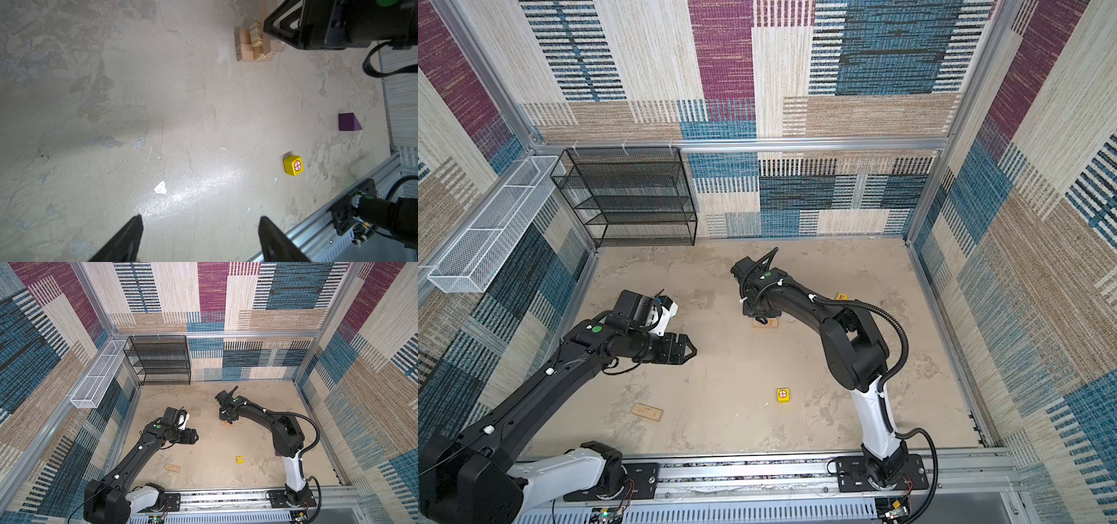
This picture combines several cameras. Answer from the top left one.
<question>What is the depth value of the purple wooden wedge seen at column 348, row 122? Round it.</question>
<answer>I'd estimate 0.36 m.</answer>
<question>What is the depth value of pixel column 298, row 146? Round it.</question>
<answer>I'd estimate 0.32 m.</answer>
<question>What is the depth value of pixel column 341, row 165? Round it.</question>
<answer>I'd estimate 0.38 m.</answer>
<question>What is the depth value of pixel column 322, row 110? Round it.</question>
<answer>I'd estimate 0.36 m.</answer>
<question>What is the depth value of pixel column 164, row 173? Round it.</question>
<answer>I'd estimate 0.22 m.</answer>
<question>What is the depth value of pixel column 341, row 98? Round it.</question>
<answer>I'd estimate 0.39 m.</answer>
